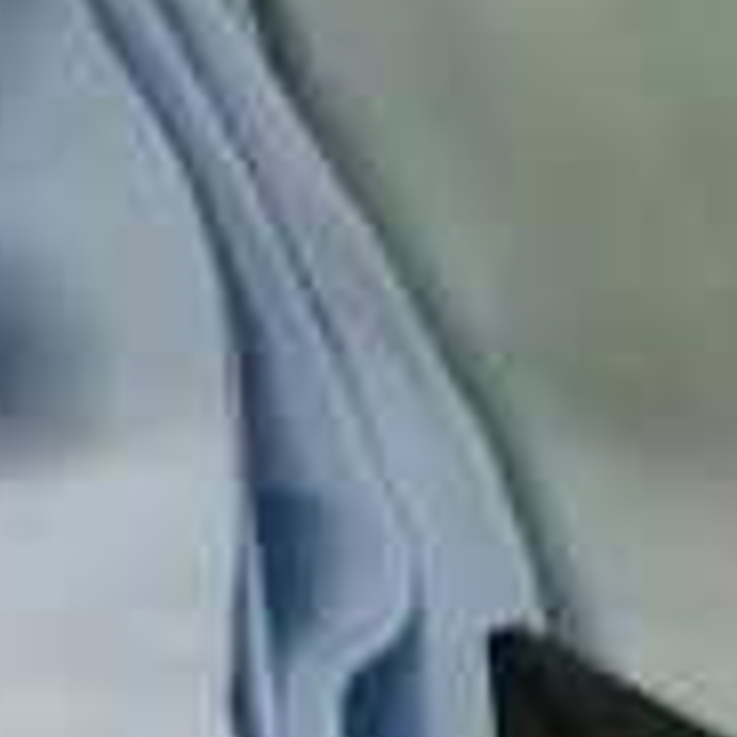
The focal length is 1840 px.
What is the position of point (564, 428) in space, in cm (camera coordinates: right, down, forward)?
(1.9, 0.6, 18.5)

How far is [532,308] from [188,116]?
3.9cm

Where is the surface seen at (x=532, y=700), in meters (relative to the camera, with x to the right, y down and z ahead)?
(0.016, 0.032, 0.183)

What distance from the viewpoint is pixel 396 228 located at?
18.7cm

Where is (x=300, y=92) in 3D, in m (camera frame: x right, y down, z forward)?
(-0.007, -0.028, 0.186)

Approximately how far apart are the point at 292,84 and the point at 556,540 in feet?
0.18

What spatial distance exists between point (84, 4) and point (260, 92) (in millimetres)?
20

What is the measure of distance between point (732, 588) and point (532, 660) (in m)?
0.02

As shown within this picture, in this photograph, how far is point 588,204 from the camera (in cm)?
17.4

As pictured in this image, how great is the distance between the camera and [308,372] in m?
0.19

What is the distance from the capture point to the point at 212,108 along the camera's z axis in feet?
0.59

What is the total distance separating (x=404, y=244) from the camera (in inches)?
7.37

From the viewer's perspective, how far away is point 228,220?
0.18m

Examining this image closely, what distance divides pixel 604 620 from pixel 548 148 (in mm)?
50

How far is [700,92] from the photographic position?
0.16 metres

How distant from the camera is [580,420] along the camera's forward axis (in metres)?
0.18

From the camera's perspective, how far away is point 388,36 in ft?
0.59

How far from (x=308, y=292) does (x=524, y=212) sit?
2.3cm
